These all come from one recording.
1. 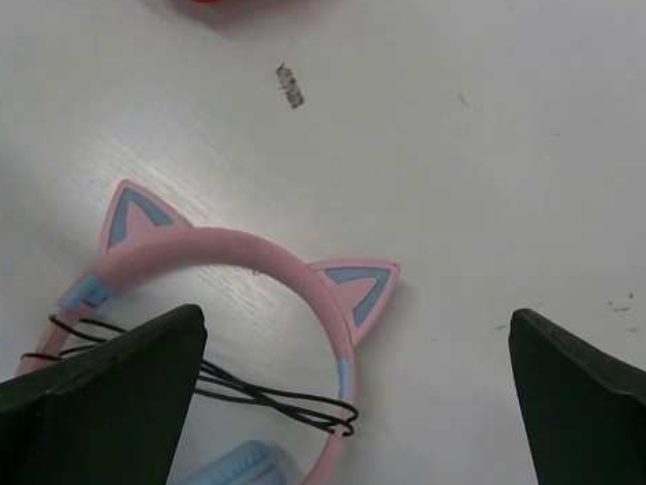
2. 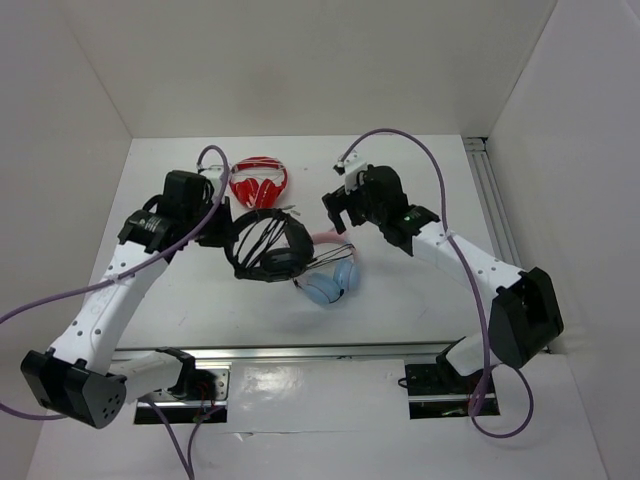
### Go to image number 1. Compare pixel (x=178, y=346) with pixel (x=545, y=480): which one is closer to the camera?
Pixel (x=545, y=480) is closer to the camera.

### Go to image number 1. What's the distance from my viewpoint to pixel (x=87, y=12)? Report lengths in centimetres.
Estimated at 36.6 cm.

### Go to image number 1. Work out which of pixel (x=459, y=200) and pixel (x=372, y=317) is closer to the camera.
Closer: pixel (x=372, y=317)

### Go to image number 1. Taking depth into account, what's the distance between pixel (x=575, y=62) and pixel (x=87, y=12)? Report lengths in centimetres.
Around 32.8 cm, point to point.

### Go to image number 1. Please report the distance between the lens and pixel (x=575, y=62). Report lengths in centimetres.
It's roughly 35.5 cm from the lens.

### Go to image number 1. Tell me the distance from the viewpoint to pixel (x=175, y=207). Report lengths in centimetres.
Around 34.1 cm.

